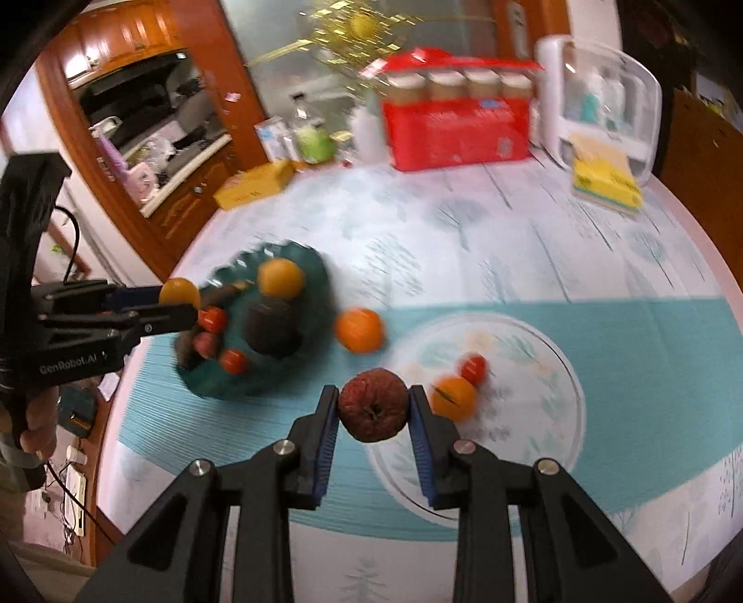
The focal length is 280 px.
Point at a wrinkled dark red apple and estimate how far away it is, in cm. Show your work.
Location: (373, 406)
Edge pixels: (363, 372), (386, 440)
Span in the image = sqrt((386 - 363)^2 + (440 - 372)^2) = 72 px
Actual span: about 3.0 cm
Distance from the camera = focal length * actual span / span in the image = 280 * 3.0 / 72 = 11.7 cm
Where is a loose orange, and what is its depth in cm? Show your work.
Location: (360, 330)
Edge pixels: (335, 331), (385, 331)
Span in the image = 385 - 335 = 50 px
Actual span: about 4.8 cm
Distance from the camera = focal length * actual span / span in the image = 280 * 4.8 / 50 = 26.9 cm
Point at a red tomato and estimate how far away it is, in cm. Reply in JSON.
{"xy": [474, 368], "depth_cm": 22.4}
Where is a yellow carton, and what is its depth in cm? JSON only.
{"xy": [256, 184], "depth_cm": 54.2}
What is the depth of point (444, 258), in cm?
33.4
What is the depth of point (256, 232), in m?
0.478
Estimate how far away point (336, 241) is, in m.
0.400
